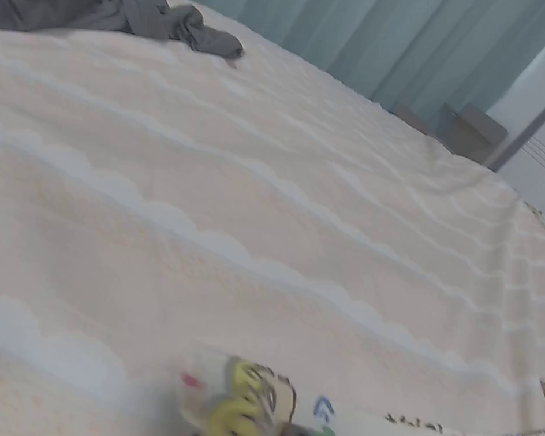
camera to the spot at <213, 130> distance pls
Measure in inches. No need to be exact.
9 in
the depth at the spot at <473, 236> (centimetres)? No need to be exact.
38 cm
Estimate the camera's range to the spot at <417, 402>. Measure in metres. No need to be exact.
0.12 m
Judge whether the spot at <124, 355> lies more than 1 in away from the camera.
Yes
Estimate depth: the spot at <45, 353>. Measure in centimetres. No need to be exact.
7 cm
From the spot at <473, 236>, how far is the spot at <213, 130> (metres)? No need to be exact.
0.37 m
